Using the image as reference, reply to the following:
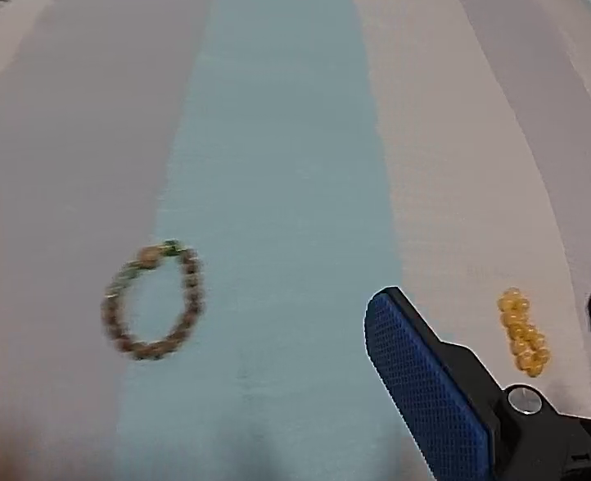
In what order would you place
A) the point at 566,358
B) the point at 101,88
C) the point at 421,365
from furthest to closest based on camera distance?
1. the point at 101,88
2. the point at 566,358
3. the point at 421,365

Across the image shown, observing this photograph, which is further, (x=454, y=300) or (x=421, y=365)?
(x=454, y=300)

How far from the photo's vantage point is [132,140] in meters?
0.31

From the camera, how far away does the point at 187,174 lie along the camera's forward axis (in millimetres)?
308

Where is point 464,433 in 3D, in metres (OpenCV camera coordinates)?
(0.030, 0.033, 0.078)

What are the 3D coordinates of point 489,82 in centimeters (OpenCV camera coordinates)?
(19.6, -14.2, 45.0)

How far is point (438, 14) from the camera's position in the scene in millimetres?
505

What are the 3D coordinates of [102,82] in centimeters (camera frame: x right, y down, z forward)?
(-14.0, -11.6, 33.8)

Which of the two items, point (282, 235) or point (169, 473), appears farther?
point (282, 235)

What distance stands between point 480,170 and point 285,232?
0.576ft

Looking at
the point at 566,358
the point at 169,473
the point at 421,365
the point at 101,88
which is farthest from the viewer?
the point at 101,88

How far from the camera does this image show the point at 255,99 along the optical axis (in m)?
0.36

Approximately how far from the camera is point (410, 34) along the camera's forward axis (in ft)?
1.53

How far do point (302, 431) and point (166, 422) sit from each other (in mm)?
67

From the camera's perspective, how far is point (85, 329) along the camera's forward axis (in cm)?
23.9

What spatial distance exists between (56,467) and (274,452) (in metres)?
0.10

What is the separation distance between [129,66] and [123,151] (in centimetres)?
9.0

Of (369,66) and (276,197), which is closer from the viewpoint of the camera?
(276,197)

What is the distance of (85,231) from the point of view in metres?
0.27

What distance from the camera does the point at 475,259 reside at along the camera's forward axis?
1.064 feet

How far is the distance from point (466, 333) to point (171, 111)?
0.25m

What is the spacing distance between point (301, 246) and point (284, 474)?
0.13 metres

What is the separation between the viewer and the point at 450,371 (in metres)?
0.09
